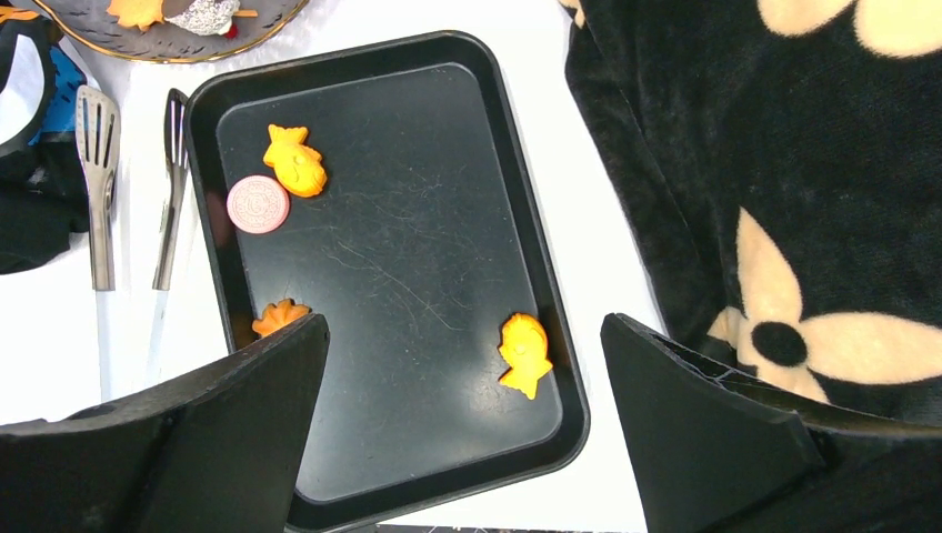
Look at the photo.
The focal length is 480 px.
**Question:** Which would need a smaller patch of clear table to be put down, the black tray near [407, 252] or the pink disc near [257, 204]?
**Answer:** the pink disc

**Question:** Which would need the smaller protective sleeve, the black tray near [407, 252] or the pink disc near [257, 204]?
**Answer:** the pink disc

